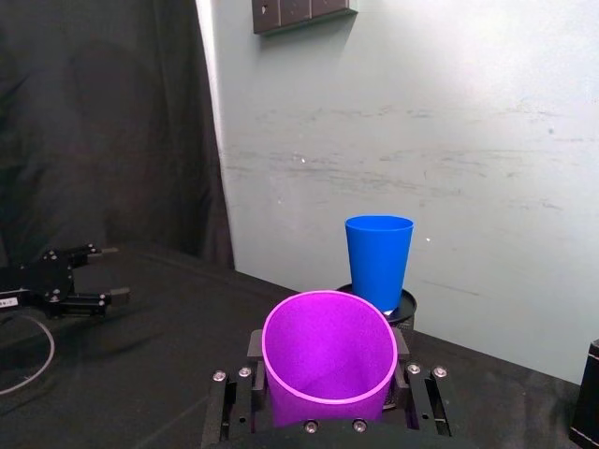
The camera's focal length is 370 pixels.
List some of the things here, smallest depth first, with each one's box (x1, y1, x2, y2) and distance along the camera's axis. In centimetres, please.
blue cup: [345, 215, 414, 312], 32.1 cm
black mesh holder: [337, 283, 417, 346], 33.1 cm

